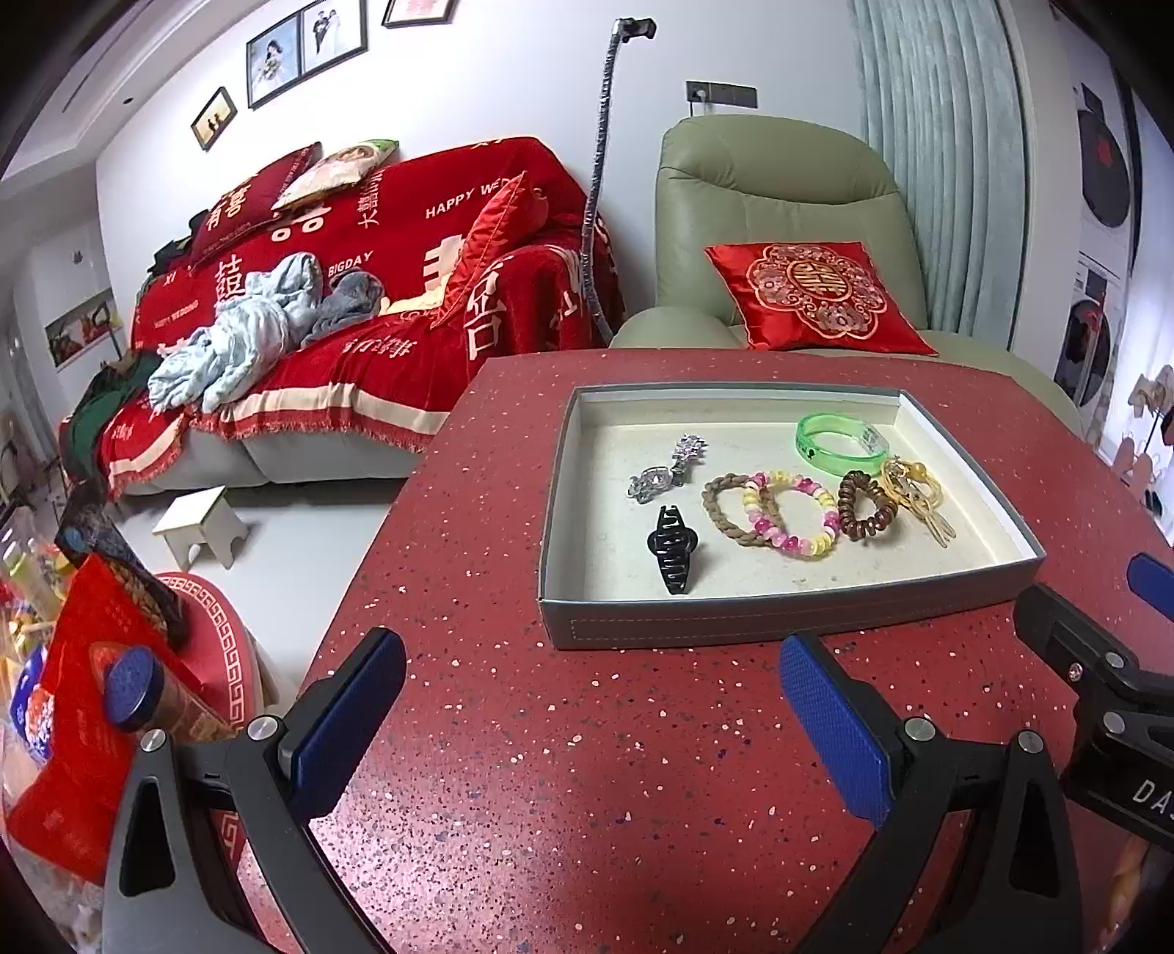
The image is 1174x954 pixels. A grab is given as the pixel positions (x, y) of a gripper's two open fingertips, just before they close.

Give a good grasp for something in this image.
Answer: [[636, 566], [710, 561]]

